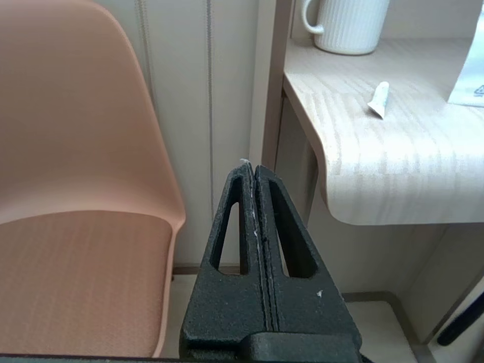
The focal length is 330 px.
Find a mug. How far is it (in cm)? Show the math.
Position in the image: (346, 32)
Edges: (305, 27), (382, 27)
Span in the image = 382 − 305 = 77 px
Actual span ≈ 9.5 cm
Depth = focal length × actual span / span in the image = 330 × 9.5 / 77 = 40.7 cm
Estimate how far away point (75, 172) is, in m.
0.560
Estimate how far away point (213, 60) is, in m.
0.559
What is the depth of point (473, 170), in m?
0.243
